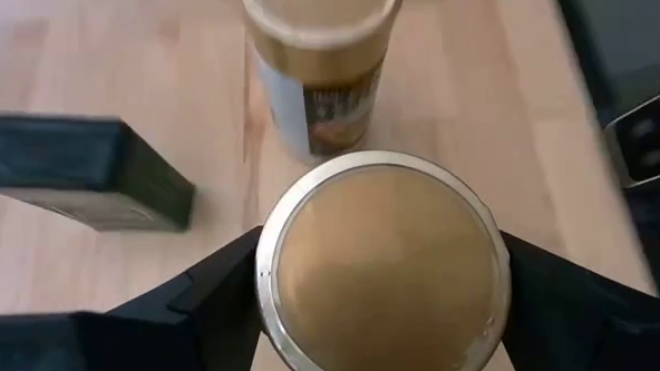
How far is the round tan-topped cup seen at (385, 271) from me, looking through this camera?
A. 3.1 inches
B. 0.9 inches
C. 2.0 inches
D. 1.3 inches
A
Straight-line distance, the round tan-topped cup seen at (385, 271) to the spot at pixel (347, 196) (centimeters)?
1.8 centimeters
